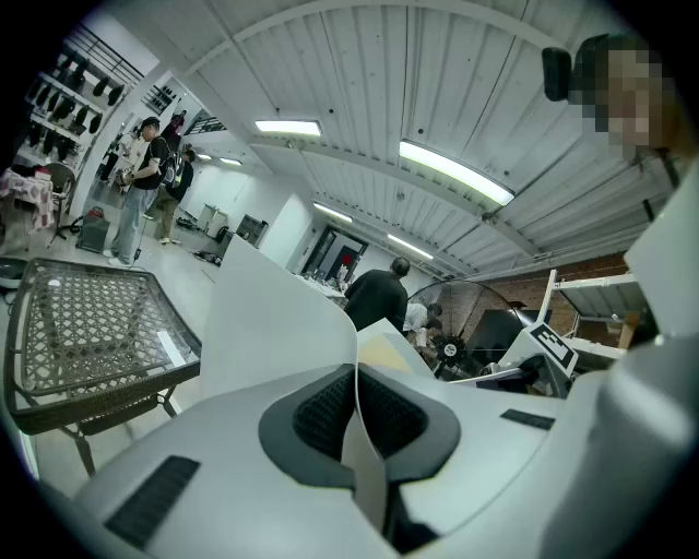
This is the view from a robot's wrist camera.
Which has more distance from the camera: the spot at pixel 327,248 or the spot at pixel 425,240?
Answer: The spot at pixel 327,248
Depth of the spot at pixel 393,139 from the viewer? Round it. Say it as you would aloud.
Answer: One hundred eighty-three centimetres
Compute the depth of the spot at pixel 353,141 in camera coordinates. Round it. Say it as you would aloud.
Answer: Two hundred twenty-one centimetres
